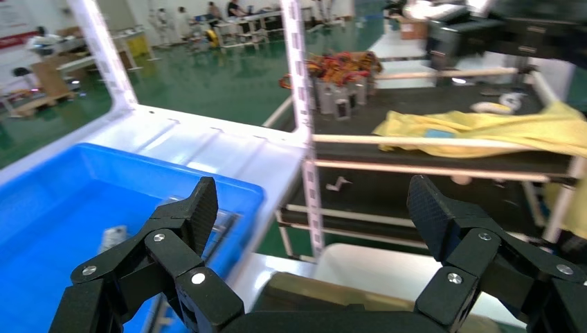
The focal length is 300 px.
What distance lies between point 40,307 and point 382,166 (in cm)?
96.6

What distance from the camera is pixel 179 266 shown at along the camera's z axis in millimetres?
92

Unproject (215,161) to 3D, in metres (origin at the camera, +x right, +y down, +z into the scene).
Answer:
(-0.156, -0.018, 0.600)

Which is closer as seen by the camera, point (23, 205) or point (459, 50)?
point (459, 50)

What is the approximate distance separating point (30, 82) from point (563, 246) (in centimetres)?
703.4

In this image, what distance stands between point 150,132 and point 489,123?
1.05 m

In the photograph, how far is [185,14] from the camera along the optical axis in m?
6.59

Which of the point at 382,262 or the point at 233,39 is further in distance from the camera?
the point at 233,39

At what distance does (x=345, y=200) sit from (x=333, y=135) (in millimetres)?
411

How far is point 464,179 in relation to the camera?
1363 mm

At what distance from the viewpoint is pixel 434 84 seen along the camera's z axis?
152.2 centimetres

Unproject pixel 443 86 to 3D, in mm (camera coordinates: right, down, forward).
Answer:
(741, -416, 1489)

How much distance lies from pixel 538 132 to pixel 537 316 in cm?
104.2

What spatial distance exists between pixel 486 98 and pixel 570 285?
4.805 ft

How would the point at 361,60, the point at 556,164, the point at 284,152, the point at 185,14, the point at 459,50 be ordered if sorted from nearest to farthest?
the point at 459,50, the point at 284,152, the point at 556,164, the point at 361,60, the point at 185,14

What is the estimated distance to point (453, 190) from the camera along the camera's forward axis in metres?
1.35

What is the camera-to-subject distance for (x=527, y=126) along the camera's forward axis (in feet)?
3.04

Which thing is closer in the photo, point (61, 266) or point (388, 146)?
point (61, 266)

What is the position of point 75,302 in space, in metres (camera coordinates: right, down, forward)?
(-0.058, 0.035, 0.079)

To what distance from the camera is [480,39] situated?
235 mm

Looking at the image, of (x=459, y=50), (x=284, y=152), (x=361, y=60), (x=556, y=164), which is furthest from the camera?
(x=361, y=60)

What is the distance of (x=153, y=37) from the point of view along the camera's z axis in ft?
22.29

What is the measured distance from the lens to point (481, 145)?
3.076ft
